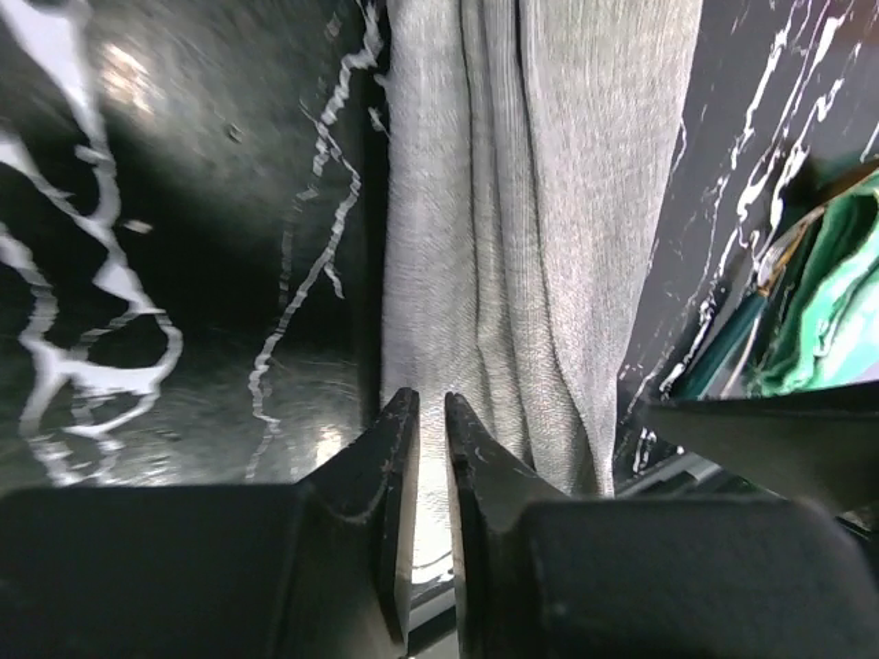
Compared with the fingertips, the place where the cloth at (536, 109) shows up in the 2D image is higher.
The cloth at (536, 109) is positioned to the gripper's right.
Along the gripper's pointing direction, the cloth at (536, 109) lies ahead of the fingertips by 3.2 centimetres.
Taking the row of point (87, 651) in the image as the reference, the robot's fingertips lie above it.
